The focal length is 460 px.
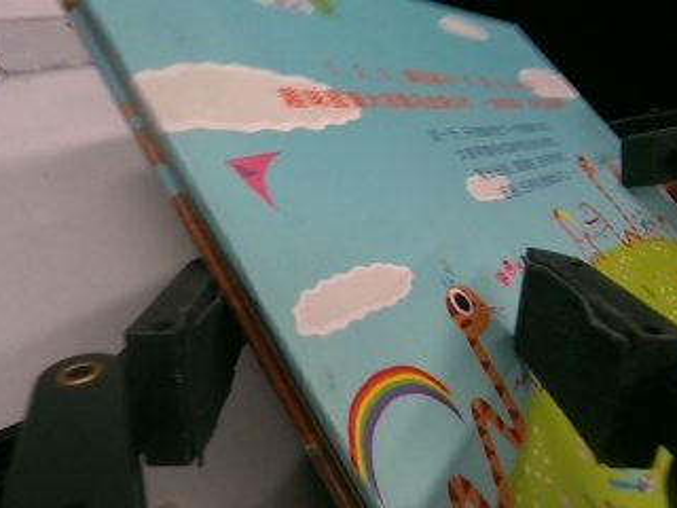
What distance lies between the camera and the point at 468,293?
0.104m

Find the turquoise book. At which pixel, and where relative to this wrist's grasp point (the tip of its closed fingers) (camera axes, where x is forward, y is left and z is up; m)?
(396, 212), offset (-0.010, -0.004, 0.017)

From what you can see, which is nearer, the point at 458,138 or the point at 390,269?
the point at 390,269

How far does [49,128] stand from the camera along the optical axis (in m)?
0.208

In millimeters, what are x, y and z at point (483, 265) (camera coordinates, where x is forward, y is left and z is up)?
(116, -36, -3)

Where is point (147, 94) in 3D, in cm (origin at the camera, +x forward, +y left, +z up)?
(8.3, 3.5, 2.9)

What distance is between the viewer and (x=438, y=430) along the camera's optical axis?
0.082 meters

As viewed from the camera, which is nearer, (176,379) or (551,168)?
(176,379)

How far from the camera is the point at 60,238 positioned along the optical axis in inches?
6.79

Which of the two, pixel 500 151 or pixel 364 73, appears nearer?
pixel 364 73

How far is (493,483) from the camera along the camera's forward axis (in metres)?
0.083

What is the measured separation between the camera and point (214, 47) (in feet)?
0.319

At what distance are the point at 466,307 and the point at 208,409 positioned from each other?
5.7cm

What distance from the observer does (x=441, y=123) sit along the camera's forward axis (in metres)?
0.157

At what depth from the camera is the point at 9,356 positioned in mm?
140

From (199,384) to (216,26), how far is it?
7.7 centimetres

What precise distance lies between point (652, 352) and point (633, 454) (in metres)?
0.018

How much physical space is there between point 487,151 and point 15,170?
0.612 ft
